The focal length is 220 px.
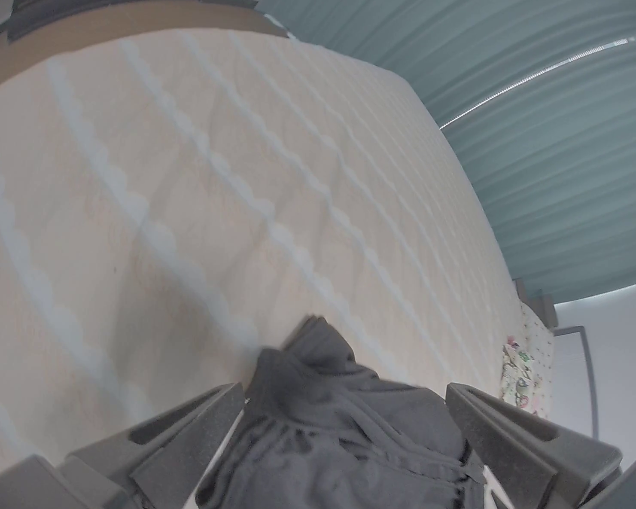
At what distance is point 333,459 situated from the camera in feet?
0.43

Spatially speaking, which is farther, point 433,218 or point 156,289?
point 433,218

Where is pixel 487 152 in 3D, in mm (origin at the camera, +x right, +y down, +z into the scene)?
(1020, -667, 1101)

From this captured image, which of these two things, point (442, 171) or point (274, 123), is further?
point (442, 171)

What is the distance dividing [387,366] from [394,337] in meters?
0.04

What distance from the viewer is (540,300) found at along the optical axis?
128.0 centimetres

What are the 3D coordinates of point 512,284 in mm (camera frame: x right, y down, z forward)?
(1185, 159, 1060)

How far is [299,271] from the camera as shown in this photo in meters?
0.19

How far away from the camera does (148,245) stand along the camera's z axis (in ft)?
0.41

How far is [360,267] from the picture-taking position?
0.23 meters

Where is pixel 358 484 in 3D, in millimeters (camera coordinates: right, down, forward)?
(30, 196, 130)

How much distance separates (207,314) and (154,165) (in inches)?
4.49

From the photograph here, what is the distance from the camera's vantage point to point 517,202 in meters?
1.14

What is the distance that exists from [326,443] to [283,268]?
143mm

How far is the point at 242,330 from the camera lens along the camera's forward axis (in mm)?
143

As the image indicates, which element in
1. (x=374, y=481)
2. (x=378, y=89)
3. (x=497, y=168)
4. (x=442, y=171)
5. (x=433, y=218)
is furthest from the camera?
(x=497, y=168)

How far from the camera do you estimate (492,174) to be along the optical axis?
1156 millimetres

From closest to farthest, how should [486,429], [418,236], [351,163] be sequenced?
[486,429], [351,163], [418,236]

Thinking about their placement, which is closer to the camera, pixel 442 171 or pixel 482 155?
pixel 442 171

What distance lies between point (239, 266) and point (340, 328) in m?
0.10

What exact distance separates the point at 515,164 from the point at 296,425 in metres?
1.67

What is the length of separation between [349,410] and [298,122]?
316mm

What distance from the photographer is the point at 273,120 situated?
238 mm
